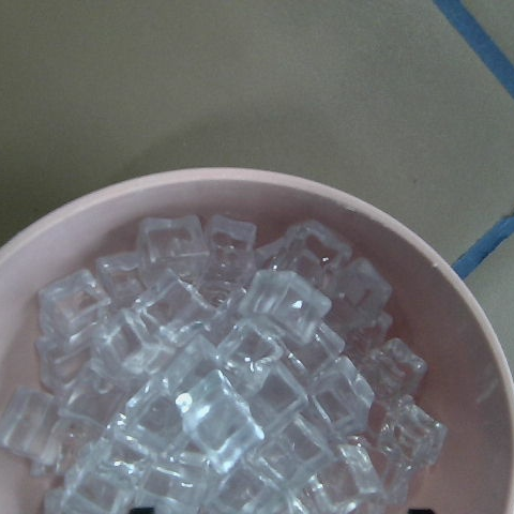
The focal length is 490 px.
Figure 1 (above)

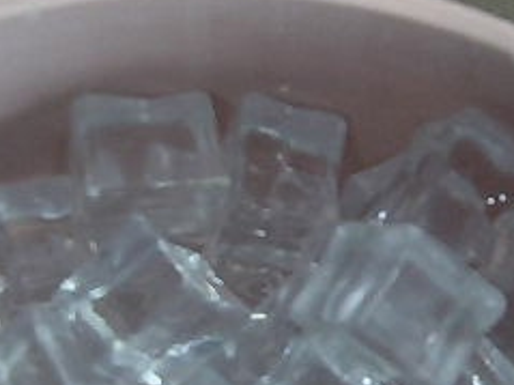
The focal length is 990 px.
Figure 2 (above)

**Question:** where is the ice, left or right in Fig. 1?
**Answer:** Left

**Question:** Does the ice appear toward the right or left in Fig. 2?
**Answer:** Left

